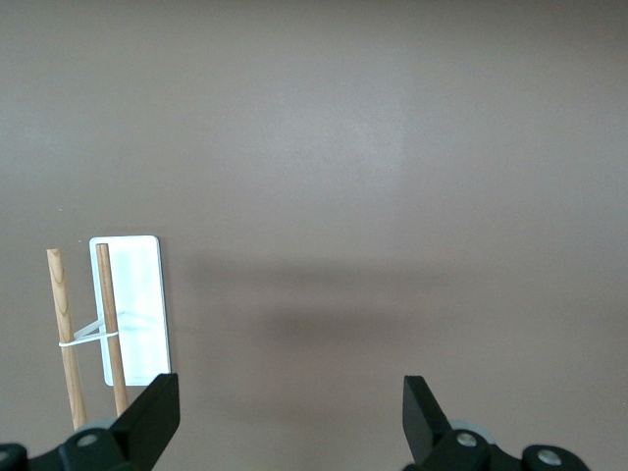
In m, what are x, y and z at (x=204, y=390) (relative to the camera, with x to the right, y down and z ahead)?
(-0.178, 0.237, 0.597)

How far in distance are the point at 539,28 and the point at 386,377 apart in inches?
21.15

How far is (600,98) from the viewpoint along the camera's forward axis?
517 mm

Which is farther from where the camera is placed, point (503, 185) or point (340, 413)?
point (340, 413)

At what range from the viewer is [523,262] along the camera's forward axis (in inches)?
21.59

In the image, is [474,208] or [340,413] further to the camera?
[340,413]

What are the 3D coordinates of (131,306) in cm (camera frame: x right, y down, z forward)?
(-28.6, 10.3, 58.5)

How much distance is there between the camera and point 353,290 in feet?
1.858

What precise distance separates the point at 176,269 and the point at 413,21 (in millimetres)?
492

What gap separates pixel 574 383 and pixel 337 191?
0.457 meters

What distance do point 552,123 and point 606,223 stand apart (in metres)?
0.163

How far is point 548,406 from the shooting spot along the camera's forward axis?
22.49 inches

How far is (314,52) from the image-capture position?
1.735 ft

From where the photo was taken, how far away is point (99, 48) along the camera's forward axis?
0.544m

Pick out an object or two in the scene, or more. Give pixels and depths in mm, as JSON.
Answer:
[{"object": "rack", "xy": [112, 343], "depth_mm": 503}]

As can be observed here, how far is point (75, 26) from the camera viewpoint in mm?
541

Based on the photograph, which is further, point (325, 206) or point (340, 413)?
point (340, 413)

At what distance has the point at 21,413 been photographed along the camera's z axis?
61.9cm
